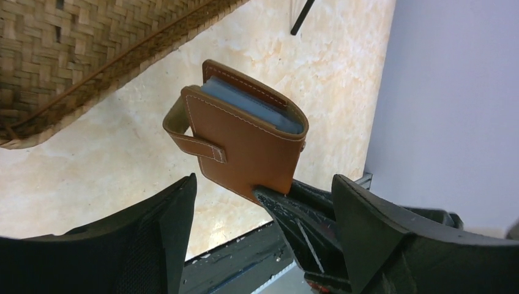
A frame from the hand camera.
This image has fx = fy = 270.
Query: Facing the same way as the lens, would the wicker tray at x=80, y=45 be off to your left or right?
Result: left
Query: If I flick the wicker tray at x=80, y=45 sideways toward whichever left-or-right border of the image is closest, does it go left or right?
Result: left
